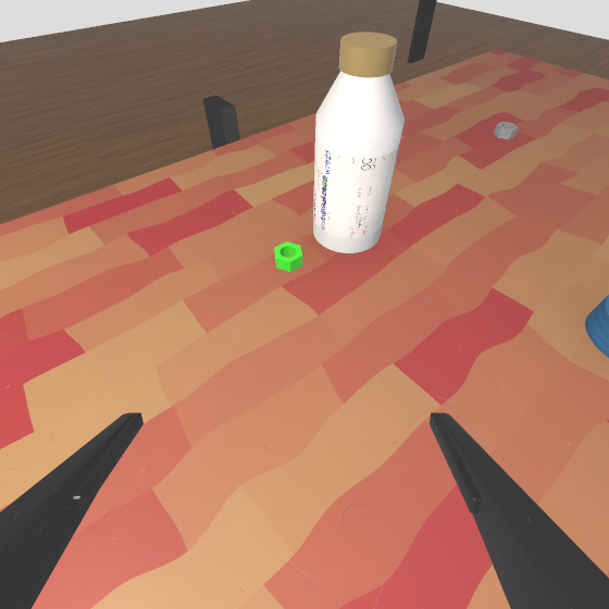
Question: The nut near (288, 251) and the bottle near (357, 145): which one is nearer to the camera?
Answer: the bottle

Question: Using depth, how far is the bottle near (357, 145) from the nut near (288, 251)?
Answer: 90 millimetres

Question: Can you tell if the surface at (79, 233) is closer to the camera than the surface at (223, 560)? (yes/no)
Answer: no

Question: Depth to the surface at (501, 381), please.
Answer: 202 millimetres

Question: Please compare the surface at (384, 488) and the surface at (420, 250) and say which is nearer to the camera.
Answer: the surface at (384, 488)

